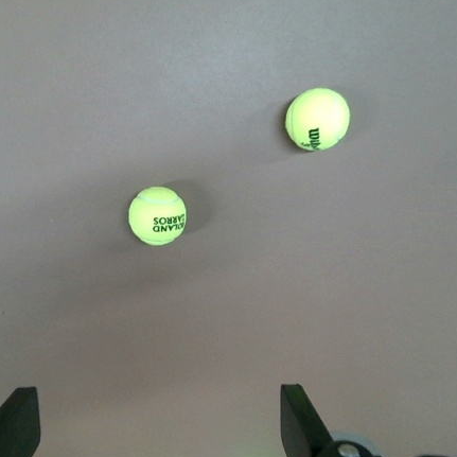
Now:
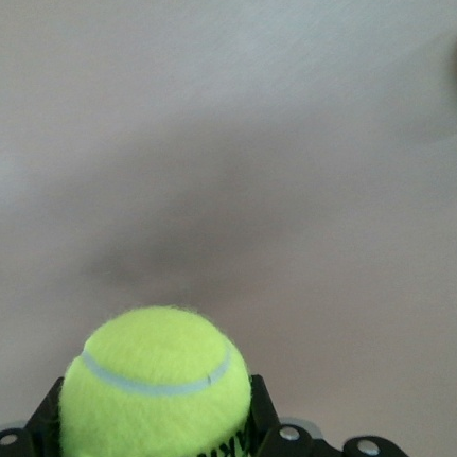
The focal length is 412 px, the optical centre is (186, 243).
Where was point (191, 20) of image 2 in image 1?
[132, 68]
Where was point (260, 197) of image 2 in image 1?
[162, 183]
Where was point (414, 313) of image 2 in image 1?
[251, 271]
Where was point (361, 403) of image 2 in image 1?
[215, 332]
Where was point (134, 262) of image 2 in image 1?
[73, 216]
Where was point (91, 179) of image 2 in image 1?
[53, 155]
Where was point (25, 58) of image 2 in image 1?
[21, 69]
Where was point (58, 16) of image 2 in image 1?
[48, 48]
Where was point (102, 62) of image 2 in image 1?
[72, 81]
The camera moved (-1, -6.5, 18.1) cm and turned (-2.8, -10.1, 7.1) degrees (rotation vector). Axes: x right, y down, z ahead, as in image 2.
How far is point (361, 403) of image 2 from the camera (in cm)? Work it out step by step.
Match in image 1: (215, 332)
Lens distortion: small
With the camera's turn undone = (215, 332) rotated by (2.8, 10.1, -7.1) degrees = (299, 305)
Disparity in y = 305 - 403 = -98 px
Pixels from centre = 305 - 243 = 62 px
Depth = (focal length * move down - pixels from centre * move ahead) / disparity = (412 * (-6.5) - 62 * 18.1) / (-98) = (-2678 - 1122.2) / (-98) = -3800.2 / (-98) = 38.8 cm
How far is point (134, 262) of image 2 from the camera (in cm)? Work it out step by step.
Match in image 1: (73, 216)
Lens distortion: small
With the camera's turn undone = (73, 216) rotated by (2.8, 10.1, -7.1) degrees = (144, 206)
Disparity in y = 206 - 262 = -56 px
Pixels from centre = 206 - 243 = -37 px
Depth = (focal length * move down - pixels from centre * move ahead) / disparity = (412 * (-6.5) - (-37) * 18.1) / (-56) = (-2678 - (-669.7)) / (-56) = -2008.3 / (-56) = 35.9 cm
